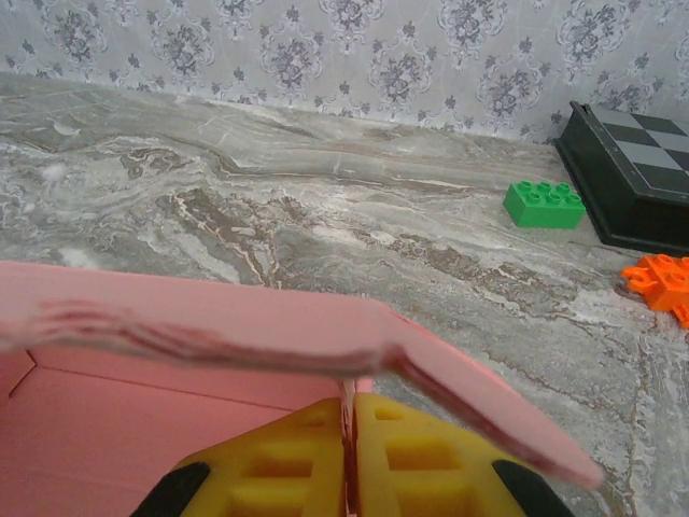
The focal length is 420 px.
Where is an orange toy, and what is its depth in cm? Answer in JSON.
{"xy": [659, 277], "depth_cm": 25.7}
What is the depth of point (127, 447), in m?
0.137
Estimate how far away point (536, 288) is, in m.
0.266
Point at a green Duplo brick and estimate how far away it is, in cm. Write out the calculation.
Location: (536, 205)
Edges: (543, 227), (545, 182)
Size in the image = √((545 - 543)² + (227 - 182)²) = 45 px
Physical size ≈ 3.5 cm
Distance = focal length · physical size / size in the image = 420 · 3.5 / 45 = 32.7 cm
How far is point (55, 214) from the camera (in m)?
0.273
